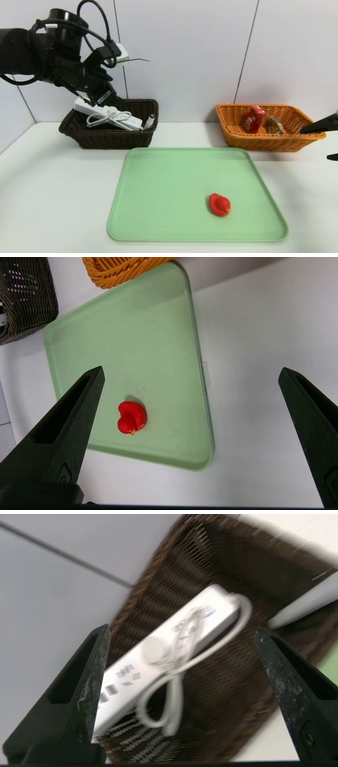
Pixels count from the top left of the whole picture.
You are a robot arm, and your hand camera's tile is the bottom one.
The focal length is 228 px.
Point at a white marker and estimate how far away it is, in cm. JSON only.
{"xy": [323, 595], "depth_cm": 16.8}
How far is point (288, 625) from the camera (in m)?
0.257
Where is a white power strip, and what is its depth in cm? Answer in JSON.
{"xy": [159, 650], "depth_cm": 26.0}
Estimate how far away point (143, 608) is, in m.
0.286
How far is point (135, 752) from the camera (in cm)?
28.3
